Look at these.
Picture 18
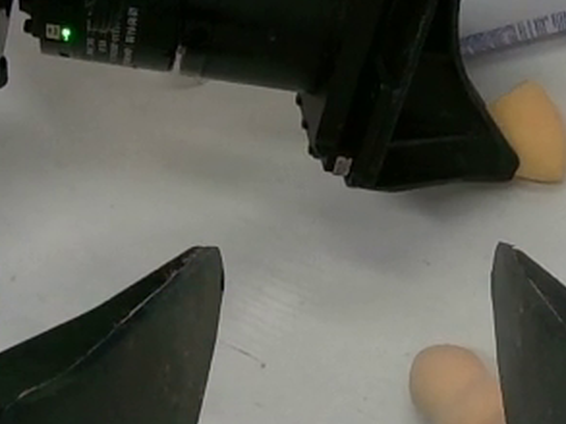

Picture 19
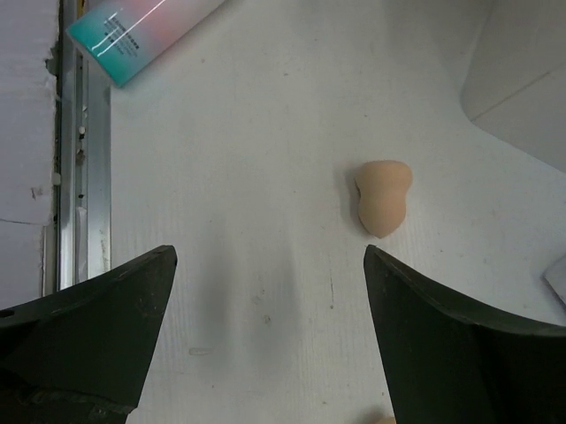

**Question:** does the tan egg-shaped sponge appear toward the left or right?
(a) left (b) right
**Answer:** b

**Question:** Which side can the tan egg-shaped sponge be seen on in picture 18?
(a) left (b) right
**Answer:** b

